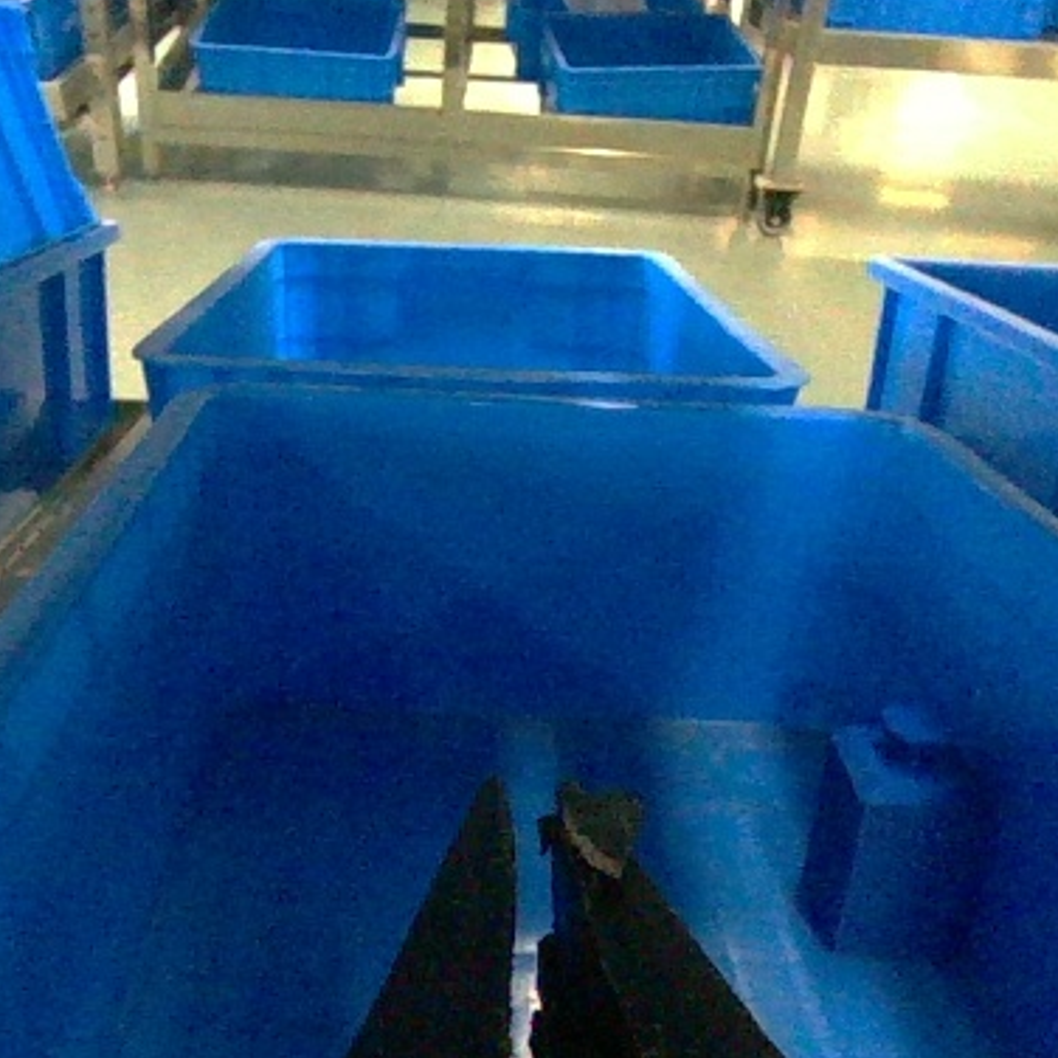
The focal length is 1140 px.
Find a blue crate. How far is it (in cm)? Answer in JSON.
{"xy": [316, 313], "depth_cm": 91.2}
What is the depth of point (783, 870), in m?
0.441
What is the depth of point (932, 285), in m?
0.782
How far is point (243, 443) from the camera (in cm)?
48.5
